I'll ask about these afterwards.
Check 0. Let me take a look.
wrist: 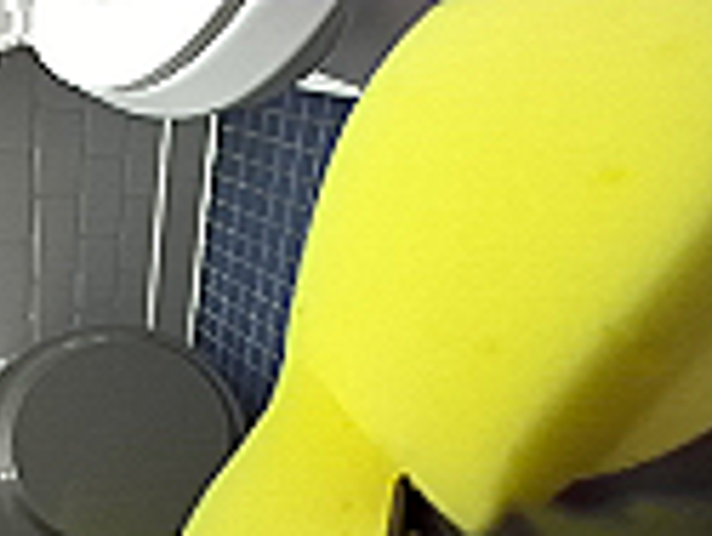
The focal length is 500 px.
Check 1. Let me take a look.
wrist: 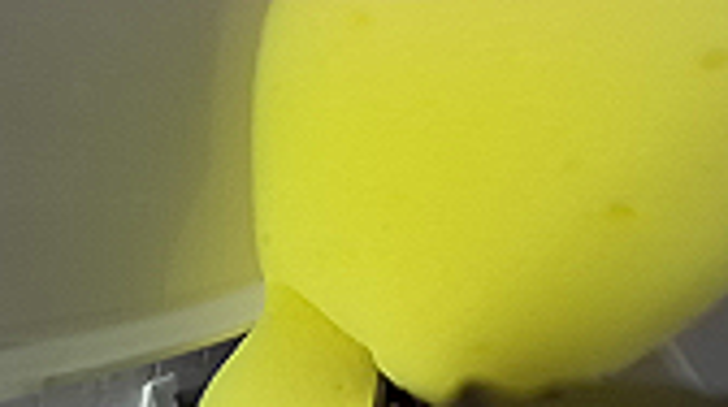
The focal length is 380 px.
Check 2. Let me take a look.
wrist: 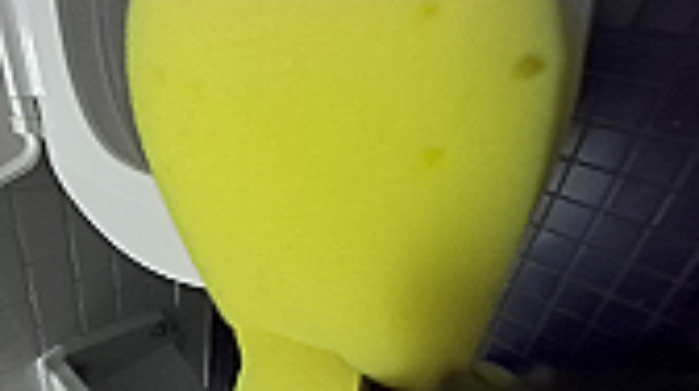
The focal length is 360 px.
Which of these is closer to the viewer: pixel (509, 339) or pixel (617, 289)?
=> Pixel (617, 289)
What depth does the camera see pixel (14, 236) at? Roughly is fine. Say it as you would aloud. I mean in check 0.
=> Eighty-seven centimetres
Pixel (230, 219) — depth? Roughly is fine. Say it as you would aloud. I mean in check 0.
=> One hundred five centimetres
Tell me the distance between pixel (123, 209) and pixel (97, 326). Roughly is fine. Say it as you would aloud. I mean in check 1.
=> Five centimetres
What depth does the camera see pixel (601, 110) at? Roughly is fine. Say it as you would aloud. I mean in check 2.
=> Forty-four centimetres
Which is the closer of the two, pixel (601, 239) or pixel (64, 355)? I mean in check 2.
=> Pixel (601, 239)
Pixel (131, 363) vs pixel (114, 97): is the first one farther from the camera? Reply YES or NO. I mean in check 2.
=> YES
